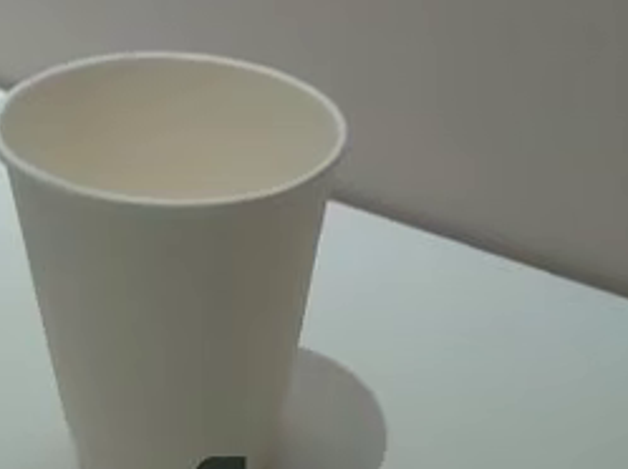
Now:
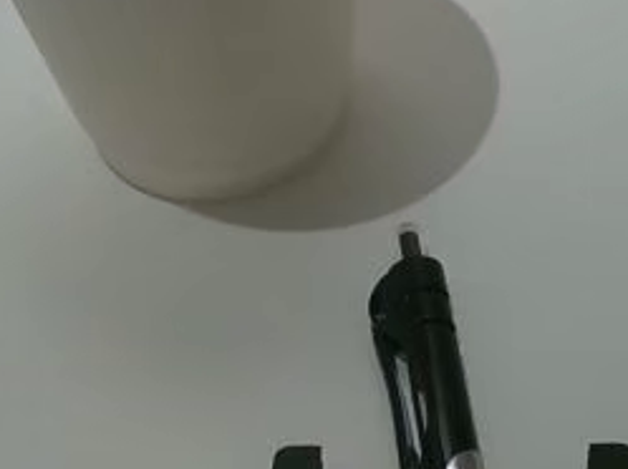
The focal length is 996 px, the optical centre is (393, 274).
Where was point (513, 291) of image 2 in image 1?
out of view
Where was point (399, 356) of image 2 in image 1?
out of view
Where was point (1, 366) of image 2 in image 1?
out of view
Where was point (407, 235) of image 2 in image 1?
out of view
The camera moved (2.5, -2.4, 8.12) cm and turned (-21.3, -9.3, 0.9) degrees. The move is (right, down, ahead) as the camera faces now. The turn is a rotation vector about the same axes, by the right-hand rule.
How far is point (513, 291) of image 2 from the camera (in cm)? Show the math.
Match in image 1: out of view, so can't triangulate
Estimated depth ≈ 21.0 cm
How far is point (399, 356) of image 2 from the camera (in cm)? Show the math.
Match in image 1: out of view, so can't triangulate
Estimated depth ≈ 19.4 cm
